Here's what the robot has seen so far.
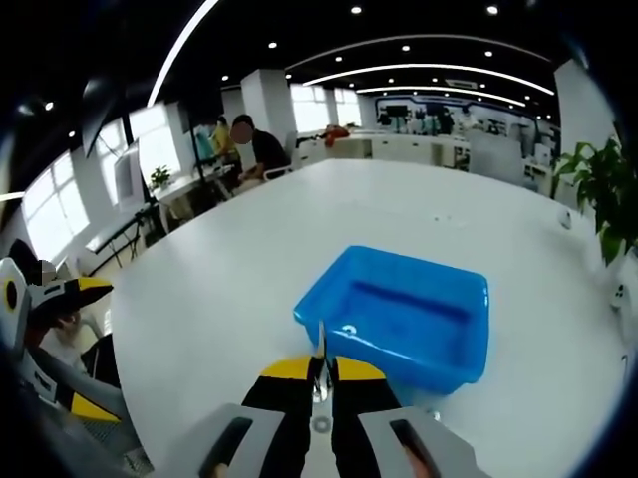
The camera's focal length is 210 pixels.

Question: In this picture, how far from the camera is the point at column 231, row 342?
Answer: 0.22m.

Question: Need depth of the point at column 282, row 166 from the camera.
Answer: 1.88m.

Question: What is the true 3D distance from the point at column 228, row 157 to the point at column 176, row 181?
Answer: 0.95m.

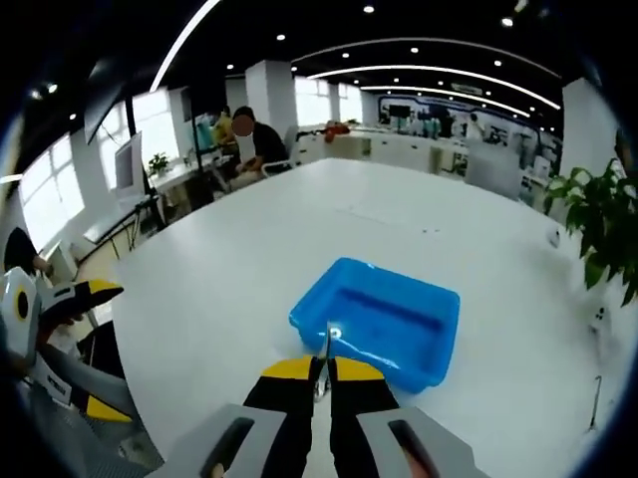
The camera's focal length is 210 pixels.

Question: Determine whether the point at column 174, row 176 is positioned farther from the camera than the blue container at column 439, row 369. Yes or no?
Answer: Yes.

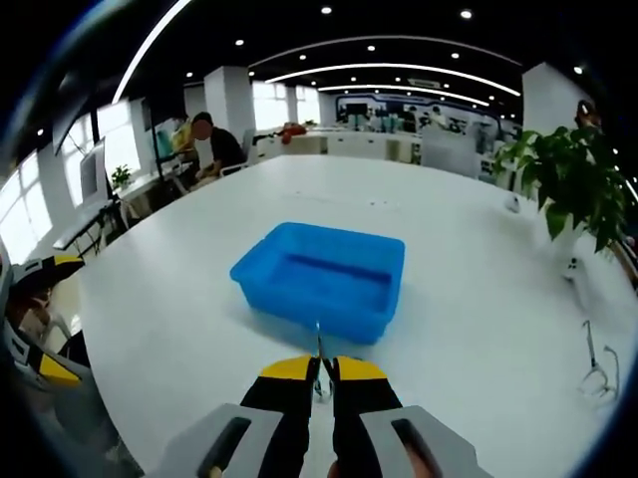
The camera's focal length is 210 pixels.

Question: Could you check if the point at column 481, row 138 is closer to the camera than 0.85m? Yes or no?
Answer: No.

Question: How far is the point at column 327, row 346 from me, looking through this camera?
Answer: 0.19m.

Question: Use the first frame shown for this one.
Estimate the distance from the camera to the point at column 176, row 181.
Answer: 2.29m.

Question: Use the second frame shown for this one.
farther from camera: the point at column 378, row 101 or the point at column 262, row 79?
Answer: The point at column 378, row 101.

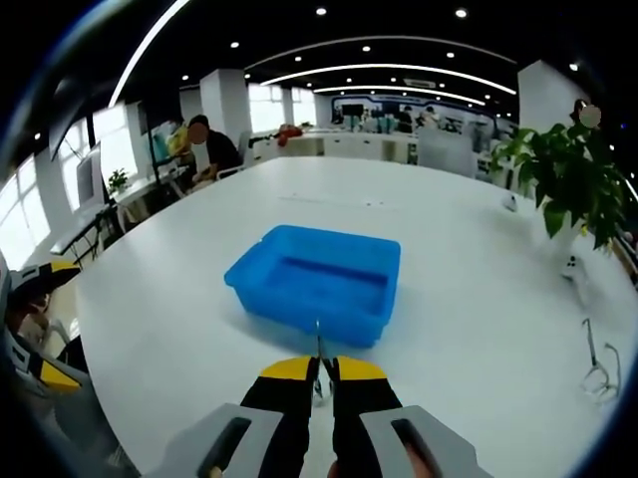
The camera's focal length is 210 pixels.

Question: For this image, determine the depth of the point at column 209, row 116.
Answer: 3.04m.

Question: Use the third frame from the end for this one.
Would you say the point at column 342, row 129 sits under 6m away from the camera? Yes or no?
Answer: Yes.

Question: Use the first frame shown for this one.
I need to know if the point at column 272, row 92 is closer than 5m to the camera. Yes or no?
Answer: Yes.

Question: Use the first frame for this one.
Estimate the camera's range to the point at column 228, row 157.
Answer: 2.12m.

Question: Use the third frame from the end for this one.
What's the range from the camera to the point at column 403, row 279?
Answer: 0.24m.

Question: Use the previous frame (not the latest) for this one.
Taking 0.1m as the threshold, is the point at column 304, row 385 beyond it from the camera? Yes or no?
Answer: No.

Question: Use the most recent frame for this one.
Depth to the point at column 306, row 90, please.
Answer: 4.94m.

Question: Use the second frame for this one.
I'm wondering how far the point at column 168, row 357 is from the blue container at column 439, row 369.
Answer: 0.33m.

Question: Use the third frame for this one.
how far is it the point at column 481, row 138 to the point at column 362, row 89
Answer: 3.95m.

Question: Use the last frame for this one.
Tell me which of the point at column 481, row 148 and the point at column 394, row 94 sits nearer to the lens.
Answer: The point at column 481, row 148.

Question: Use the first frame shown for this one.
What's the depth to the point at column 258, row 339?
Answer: 0.22m.

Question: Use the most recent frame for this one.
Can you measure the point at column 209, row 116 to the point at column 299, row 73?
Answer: 2.47m.

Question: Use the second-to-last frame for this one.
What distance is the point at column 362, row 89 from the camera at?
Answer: 4.47m.

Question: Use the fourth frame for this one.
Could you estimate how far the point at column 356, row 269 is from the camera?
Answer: 0.27m.

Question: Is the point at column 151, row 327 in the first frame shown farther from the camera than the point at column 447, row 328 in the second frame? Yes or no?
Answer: Yes.

